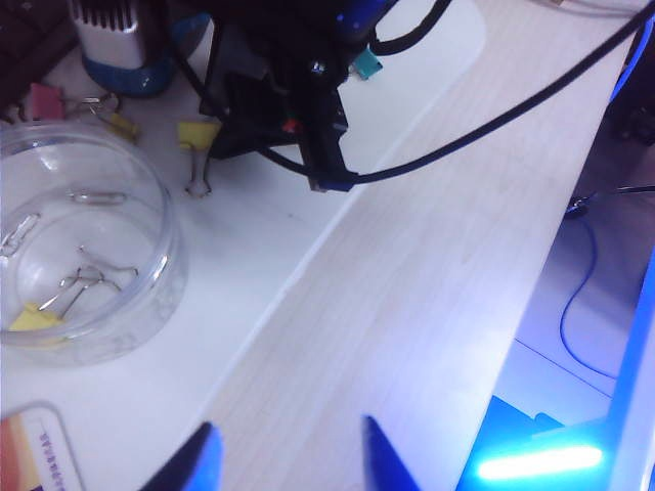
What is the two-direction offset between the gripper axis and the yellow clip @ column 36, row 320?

Left: 13.8 cm / down: 6.2 cm

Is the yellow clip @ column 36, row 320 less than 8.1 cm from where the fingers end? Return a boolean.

False

